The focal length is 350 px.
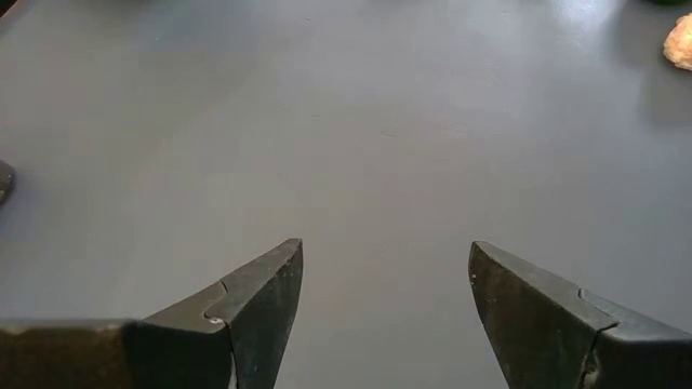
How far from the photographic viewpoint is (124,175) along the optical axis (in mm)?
253

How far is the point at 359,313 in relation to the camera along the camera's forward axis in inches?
8.21

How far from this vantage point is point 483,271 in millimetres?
93

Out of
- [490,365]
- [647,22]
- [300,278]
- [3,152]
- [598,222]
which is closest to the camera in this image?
[300,278]

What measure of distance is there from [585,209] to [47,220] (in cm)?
36.8

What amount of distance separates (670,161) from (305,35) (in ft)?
0.987

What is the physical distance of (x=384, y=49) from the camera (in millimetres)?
301

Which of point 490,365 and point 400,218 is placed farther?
point 400,218

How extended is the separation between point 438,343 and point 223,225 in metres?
0.154

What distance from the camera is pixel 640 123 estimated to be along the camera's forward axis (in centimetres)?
26.3

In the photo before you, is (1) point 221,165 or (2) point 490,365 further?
(1) point 221,165

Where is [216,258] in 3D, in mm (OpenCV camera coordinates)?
(-85, 39, 225)

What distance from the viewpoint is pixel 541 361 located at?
0.229ft

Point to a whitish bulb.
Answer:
[678,43]

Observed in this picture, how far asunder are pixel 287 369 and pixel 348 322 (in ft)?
0.140

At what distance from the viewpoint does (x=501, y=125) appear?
26.5cm

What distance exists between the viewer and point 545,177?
24.5 cm

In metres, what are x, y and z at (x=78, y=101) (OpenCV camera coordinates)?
(-0.222, -0.080, 0.284)
